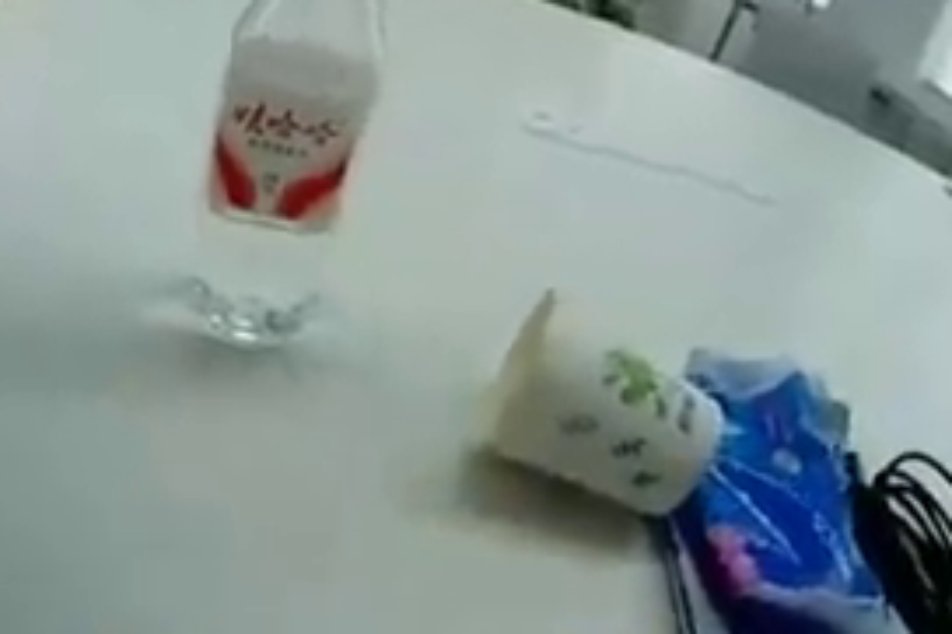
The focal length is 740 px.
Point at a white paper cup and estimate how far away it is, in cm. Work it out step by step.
Position in the image: (589, 411)
Edges: (561, 478), (641, 355)
Apparent size = √((641 − 561)² + (478 − 355)²) = 147 px
True size ≈ 5.3 cm
Depth = focal length × true size / apparent size = 740 × 5.3 / 147 = 26.7 cm
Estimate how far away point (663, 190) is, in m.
0.57
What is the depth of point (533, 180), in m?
0.51
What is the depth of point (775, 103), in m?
1.11
